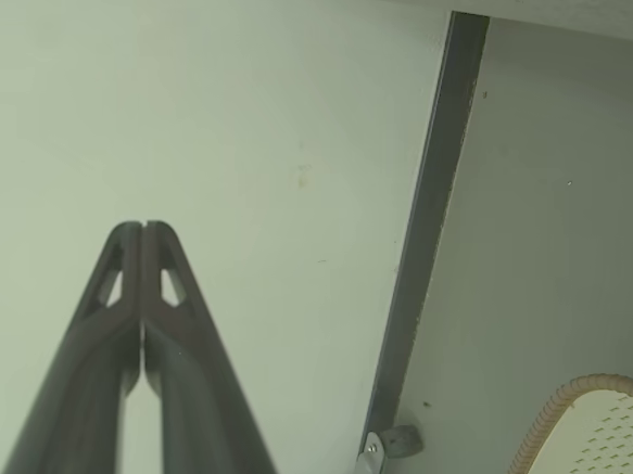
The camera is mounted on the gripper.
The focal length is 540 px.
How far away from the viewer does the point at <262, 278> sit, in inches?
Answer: About 29.3 in
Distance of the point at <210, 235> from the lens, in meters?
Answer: About 0.677 m
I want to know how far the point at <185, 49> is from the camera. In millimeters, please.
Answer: About 551 mm
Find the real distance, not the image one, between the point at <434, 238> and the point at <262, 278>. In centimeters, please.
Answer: About 25.2 cm
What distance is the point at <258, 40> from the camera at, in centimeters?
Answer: About 58.1 cm
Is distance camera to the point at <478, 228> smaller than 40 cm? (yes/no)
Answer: No
